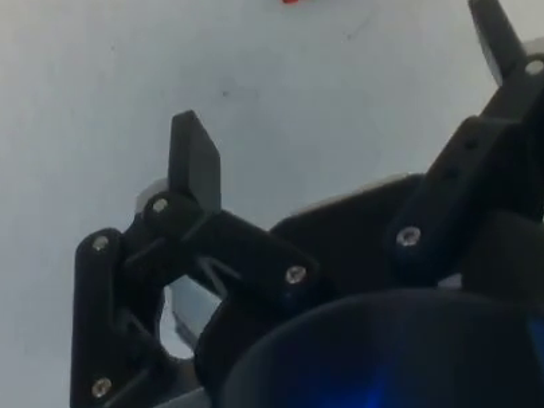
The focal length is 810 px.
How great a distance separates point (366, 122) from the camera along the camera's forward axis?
42.0 cm

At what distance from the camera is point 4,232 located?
0.466 m

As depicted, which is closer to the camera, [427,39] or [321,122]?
[427,39]

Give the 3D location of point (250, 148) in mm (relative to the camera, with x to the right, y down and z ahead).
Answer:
(-11, -29, 429)

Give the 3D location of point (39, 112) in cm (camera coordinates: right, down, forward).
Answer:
(-11.7, -4.6, 40.6)

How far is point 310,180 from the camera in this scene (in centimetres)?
44.7

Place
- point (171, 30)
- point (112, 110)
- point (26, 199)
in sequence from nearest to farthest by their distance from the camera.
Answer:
1. point (171, 30)
2. point (112, 110)
3. point (26, 199)

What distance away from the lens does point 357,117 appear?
1.369ft

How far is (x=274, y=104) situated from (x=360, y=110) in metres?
0.044

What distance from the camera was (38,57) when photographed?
0.383 meters

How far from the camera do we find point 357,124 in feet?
1.380

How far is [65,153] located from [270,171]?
11.0cm

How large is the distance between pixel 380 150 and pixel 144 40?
0.138m

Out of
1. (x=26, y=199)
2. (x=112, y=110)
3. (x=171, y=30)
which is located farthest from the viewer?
(x=26, y=199)

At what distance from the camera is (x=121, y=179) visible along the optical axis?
440 mm

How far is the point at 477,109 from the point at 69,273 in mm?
255

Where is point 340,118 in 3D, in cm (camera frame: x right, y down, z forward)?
(3.5, -4.4, 41.8)

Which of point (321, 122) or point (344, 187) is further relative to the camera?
point (344, 187)

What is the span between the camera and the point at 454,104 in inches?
16.31

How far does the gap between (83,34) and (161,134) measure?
2.71 inches

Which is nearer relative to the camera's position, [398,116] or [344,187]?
[398,116]

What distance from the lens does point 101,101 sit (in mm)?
403

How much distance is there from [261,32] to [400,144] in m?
0.101
